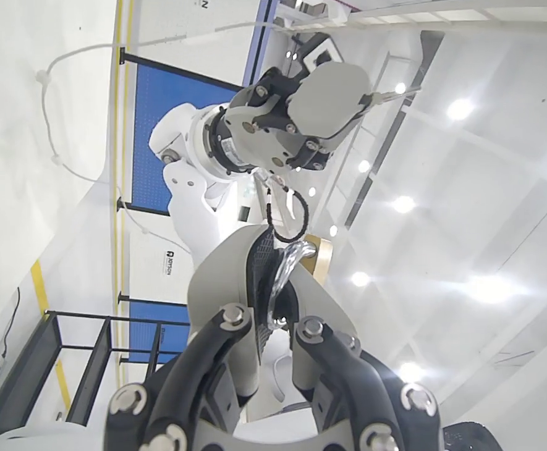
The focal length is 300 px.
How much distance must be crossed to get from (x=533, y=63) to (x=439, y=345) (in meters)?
6.179

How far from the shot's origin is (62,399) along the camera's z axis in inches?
98.41

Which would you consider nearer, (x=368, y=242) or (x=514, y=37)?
(x=514, y=37)

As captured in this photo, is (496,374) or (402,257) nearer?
(496,374)

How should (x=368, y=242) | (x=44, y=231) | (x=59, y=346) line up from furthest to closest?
1. (x=368, y=242)
2. (x=59, y=346)
3. (x=44, y=231)

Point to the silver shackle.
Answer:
[292,254]

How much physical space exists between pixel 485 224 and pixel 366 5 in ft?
21.404

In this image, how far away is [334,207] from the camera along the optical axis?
9.819 meters

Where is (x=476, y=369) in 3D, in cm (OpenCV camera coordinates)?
(445.2, 314.2, 594.0)

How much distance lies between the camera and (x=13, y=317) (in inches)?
62.67

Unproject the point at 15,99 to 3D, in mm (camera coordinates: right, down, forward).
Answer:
(-253, -124, 290)

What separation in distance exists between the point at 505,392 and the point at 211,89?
7.080 m

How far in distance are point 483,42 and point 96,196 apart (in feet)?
25.231

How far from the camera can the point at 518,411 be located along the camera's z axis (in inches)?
187.45

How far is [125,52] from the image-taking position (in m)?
2.724

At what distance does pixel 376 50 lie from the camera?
845.4 cm

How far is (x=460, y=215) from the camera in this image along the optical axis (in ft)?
21.064

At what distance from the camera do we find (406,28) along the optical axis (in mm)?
7581
